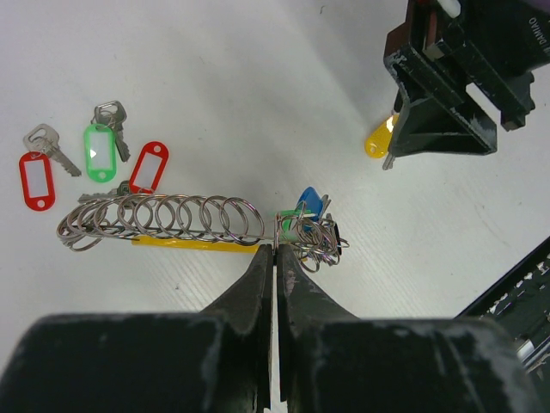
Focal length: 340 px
Do you know how wide the green tag at (98, 135) is?
(A) 0.02m
(B) 0.04m
A
How far should the jaws open to grab the red tag at (35, 169)?
(A) 0.04m
(B) 0.02m
B
Compute the norm of the vector from the red tag at (35, 169) to the green tag at (98, 135).
(A) 0.04m
(B) 0.09m
(C) 0.15m
(D) 0.06m
D
Estimate the actual length of the red tag at (35, 169).
(A) 0.05m
(B) 0.01m
(C) 0.02m
A
Estimate the camera's range to the red tag at (35, 169).
(A) 0.27m
(B) 0.48m
A
